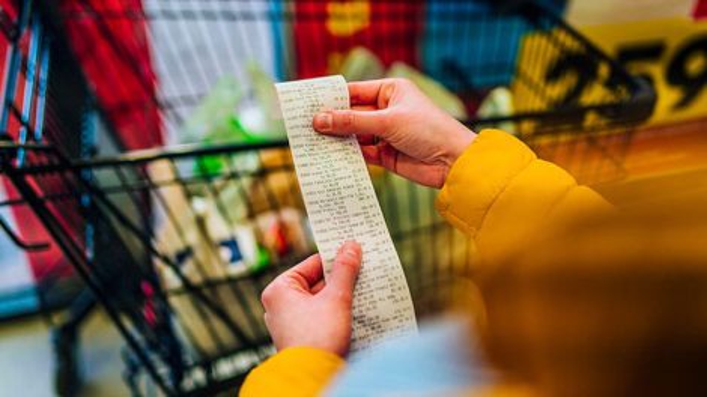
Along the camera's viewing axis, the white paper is 68.1 cm out.
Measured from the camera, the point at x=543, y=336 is 41.9 cm away.
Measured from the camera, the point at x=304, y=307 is 63.0 cm away.
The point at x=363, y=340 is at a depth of 63.9 cm.
